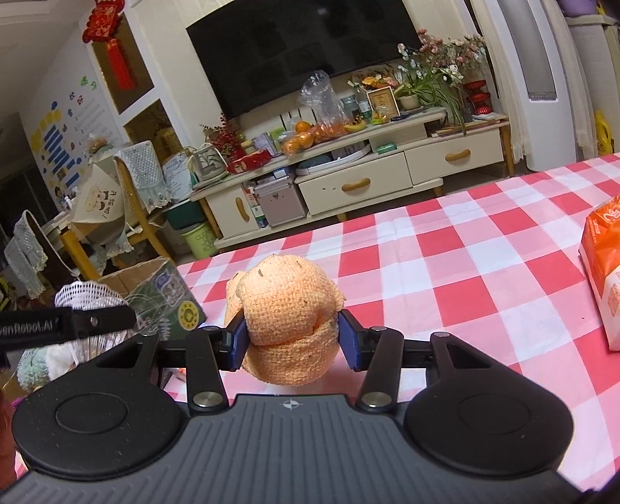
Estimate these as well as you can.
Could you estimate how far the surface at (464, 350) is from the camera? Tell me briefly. Maybe 8.2 cm.
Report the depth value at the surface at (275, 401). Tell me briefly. About 6.1 cm.
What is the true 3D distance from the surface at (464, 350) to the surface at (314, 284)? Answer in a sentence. My estimate is 7.4 cm.
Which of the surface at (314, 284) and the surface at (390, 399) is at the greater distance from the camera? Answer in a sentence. The more distant is the surface at (314, 284).
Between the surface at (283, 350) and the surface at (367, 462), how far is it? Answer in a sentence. The distance is about 8.9 cm.
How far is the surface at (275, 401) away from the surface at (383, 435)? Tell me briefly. Roughly 2.5 cm in a straight line.
